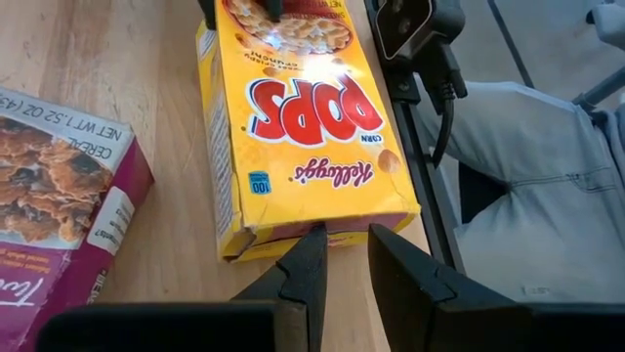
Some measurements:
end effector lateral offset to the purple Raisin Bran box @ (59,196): left 8 cm
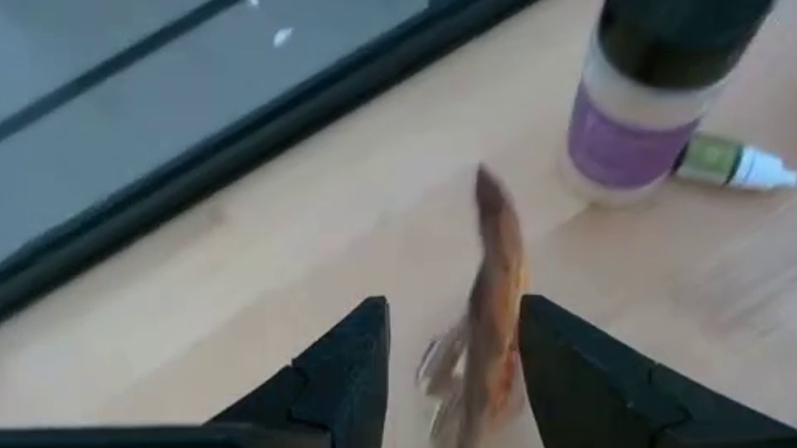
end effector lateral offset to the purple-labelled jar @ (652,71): right 7 cm
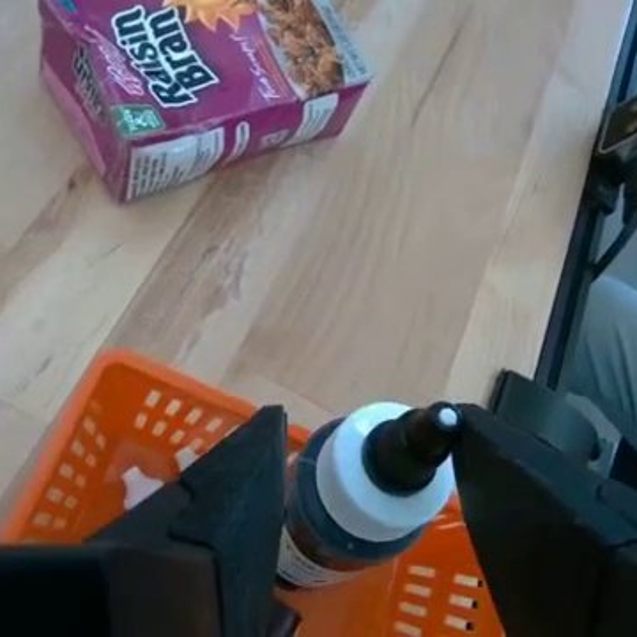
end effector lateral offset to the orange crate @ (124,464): left 7 cm
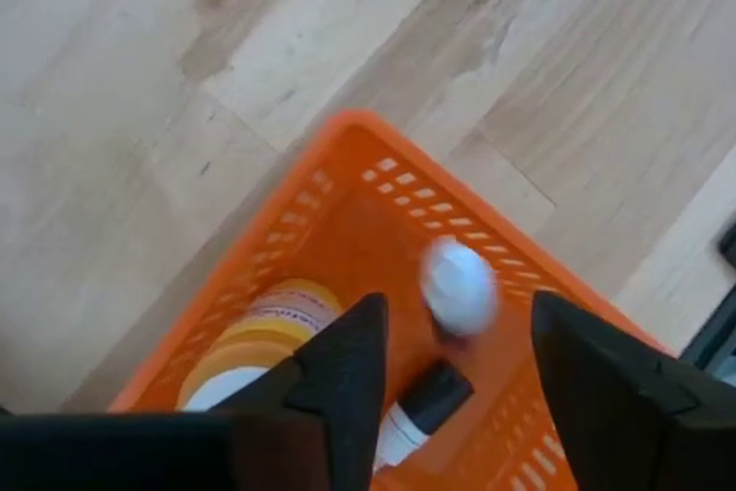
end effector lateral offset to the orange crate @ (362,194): left 3 cm
